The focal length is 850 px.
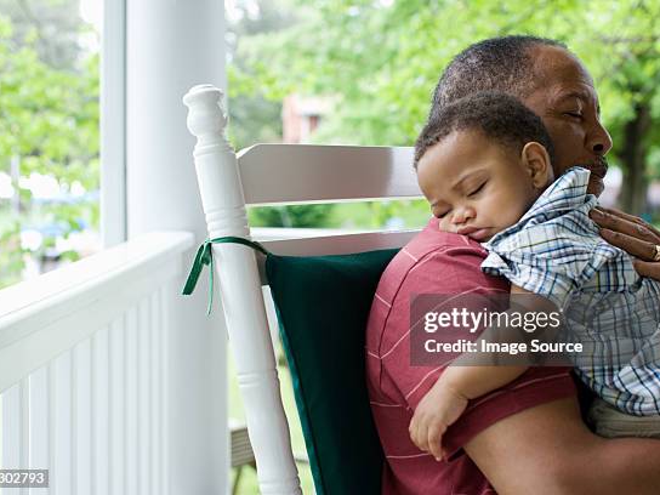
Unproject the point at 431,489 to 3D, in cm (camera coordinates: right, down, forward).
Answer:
(12, 29, 101)

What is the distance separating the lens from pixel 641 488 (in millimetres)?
904

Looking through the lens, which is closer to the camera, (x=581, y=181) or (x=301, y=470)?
(x=581, y=181)

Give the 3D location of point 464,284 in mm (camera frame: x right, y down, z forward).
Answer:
(150, 41, 946)

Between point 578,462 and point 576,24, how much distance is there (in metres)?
5.41

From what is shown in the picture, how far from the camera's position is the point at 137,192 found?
198 cm

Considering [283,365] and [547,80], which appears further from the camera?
[283,365]

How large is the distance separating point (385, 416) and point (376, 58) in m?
6.19

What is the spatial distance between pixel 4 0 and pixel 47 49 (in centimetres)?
34

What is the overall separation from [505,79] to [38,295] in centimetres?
68

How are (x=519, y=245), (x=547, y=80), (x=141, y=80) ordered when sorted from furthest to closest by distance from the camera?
(x=141, y=80)
(x=547, y=80)
(x=519, y=245)

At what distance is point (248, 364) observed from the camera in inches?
43.2

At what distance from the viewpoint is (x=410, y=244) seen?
1.06 meters

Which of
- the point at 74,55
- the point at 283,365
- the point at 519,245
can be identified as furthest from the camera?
the point at 283,365

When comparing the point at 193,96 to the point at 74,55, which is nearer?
the point at 193,96

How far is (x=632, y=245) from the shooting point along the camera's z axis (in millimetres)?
1111

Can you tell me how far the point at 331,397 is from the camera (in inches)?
43.1

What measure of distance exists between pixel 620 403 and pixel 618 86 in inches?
305

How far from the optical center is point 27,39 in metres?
3.51

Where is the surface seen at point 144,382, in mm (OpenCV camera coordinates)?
(-365, 267, 1685)

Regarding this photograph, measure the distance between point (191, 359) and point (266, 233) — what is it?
428 millimetres

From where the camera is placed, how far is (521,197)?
102 centimetres

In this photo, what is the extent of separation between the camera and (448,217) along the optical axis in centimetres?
106
